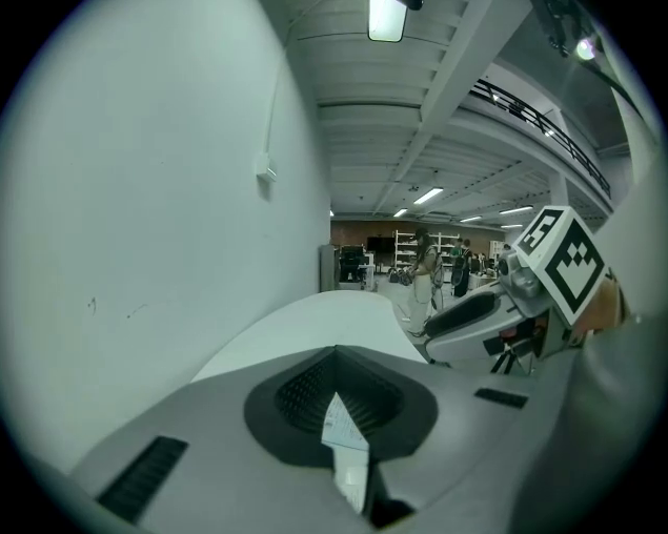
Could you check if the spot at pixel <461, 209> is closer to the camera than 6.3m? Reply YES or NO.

YES.

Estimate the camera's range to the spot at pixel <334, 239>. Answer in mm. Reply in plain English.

The spot at pixel <334, 239> is at a depth of 4938mm.

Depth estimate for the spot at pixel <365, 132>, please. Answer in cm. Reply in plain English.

Relative to the camera, the spot at pixel <365, 132> sits at a depth of 180.8cm.

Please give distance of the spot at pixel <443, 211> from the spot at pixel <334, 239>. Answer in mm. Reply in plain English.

A straight line from the spot at pixel <443, 211> to the spot at pixel <334, 239> would be 3450mm long.

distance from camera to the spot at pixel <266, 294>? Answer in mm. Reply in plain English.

The spot at pixel <266, 294> sits 631mm from the camera.

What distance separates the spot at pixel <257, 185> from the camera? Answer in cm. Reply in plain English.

Relative to the camera, the spot at pixel <257, 185> sits at a depth of 52.2cm.

